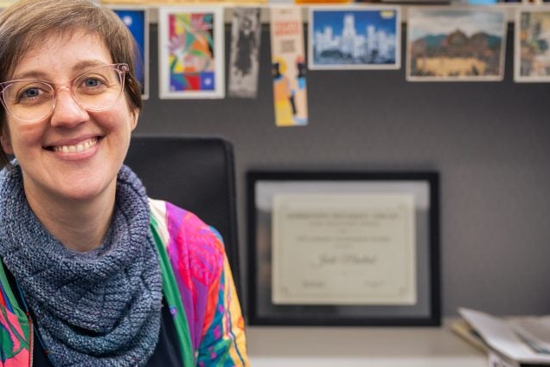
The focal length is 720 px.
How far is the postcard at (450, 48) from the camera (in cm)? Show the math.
Edges: (406, 44), (506, 44)
Physical span ~ 17.5 cm
Apparent span = 506 - 406 = 100 px
Depth = focal length * physical span / apparent span = 720 * 17.5 / 100 = 126.0 cm
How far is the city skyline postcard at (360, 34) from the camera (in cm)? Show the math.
Edges: (308, 38), (400, 38)
Physical span ~ 16.1 cm
Apparent span = 400 - 308 = 92 px
Depth = focal length * physical span / apparent span = 720 * 16.1 / 92 = 126.0 cm
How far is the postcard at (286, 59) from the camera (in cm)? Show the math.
Edges: (285, 5), (291, 126)
Physical span ~ 21.1 cm
Apparent span = sqrt((291 - 285)**2 + (126 - 5)**2) = 121 px
Depth = focal length * physical span / apparent span = 720 * 21.1 / 121 = 125.6 cm
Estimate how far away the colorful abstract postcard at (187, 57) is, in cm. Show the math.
Edges: (193, 5), (193, 99)
Physical span ~ 16.1 cm
Apparent span = 99 - 5 = 94 px
Depth = focal length * physical span / apparent span = 720 * 16.1 / 94 = 123.3 cm
